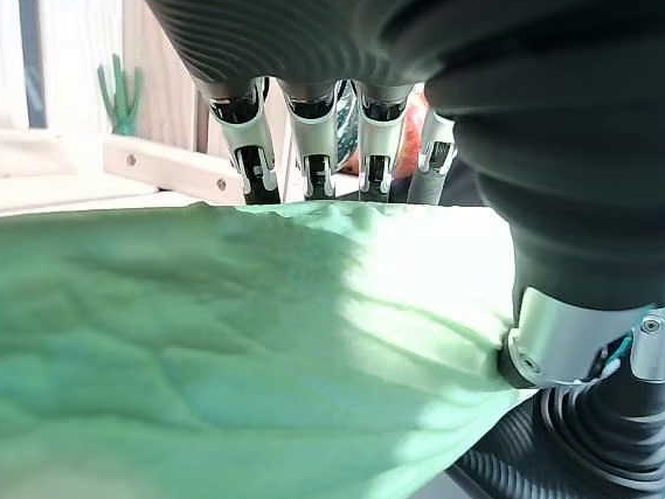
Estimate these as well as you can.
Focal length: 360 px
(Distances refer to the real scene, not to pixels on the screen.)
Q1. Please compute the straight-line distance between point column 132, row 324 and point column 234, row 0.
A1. 7.1 centimeters.

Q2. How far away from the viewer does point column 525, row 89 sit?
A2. 4.6 centimeters.

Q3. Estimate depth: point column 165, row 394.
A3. 7.9 centimeters.

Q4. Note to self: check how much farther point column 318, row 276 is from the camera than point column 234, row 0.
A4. 3.5 centimeters.

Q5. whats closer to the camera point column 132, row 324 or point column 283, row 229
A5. Point column 132, row 324.

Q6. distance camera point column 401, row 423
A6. 8.8 centimeters.

